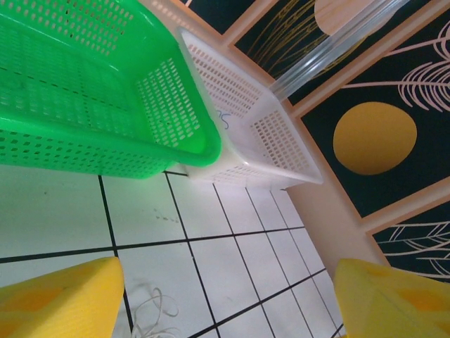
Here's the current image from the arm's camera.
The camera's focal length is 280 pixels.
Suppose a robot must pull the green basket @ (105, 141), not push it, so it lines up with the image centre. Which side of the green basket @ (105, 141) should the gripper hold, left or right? right
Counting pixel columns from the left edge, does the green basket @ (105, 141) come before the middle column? yes
